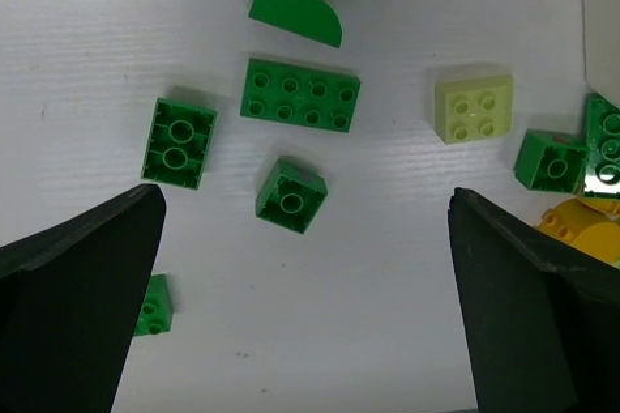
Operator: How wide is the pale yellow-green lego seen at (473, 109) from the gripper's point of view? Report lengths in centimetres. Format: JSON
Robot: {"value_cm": 4.4}
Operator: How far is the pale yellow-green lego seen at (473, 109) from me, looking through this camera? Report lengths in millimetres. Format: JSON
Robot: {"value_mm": 290}
